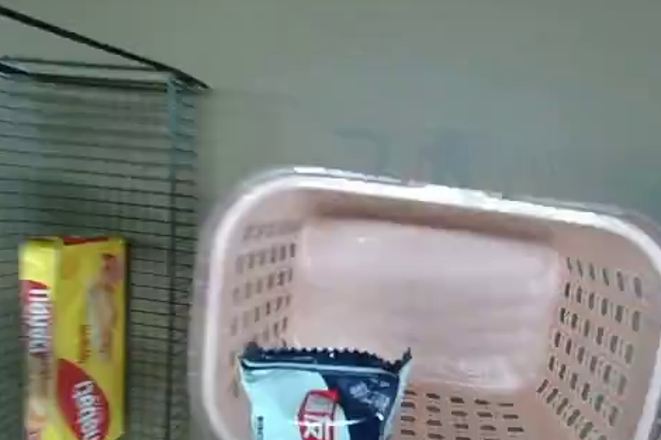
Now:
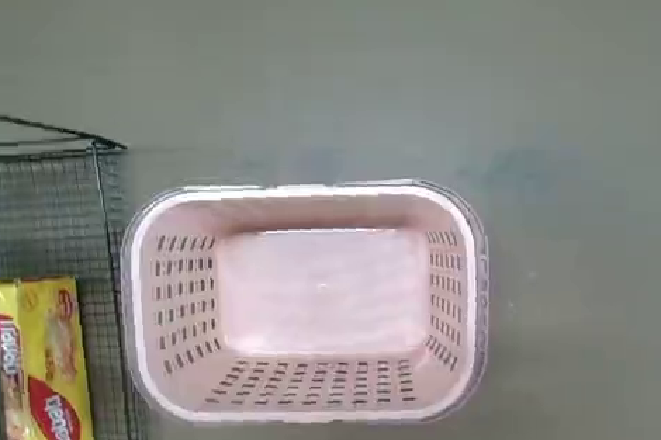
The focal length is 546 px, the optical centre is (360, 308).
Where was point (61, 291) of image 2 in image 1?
[107, 256]
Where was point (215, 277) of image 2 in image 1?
[295, 266]
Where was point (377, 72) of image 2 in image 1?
[541, 40]
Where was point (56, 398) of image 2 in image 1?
[88, 384]
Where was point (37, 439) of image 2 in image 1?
[60, 431]
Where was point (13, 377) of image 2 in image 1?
[40, 357]
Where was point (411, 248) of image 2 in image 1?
[541, 270]
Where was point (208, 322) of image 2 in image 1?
[280, 323]
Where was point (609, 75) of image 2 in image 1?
out of view
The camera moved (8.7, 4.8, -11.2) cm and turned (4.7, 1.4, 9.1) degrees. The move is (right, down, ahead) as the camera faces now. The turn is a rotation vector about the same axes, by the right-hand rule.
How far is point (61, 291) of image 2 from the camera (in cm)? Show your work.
In image 1: (107, 256)
Lens distortion: small
Corrected for the turn = (107, 256) rotated by (-4.7, -1.4, -9.1) degrees = (89, 343)
Parallax in y = 343 − 291 = 52 px
Pixels from centre = 343 − 308 = 35 px
Depth = (focal length × move down − pixels from centre × move ahead) / parallax = (546 × 4.8 − 35 × (-11.2)) / 52 = (2620.8 − (-392)) / 52 = 3012.8 / 52 = 57.9 cm
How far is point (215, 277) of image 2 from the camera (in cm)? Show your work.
In image 1: (295, 266)
Lens distortion: small
Corrected for the turn = (295, 266) rotated by (-4.7, -1.4, -9.1) degrees = (279, 322)
Parallax in x = 279 − 215 = 64 px
Pixels from centre = 279 − 360 = -81 px
Depth = (focal length × move right − pixels from centre × move ahead) / parallax = (546 × 8.7 − (-81) × (-11.2)) / 64 = (4750.2 − 907.2) / 64 = 3843 / 64 = 60.0 cm
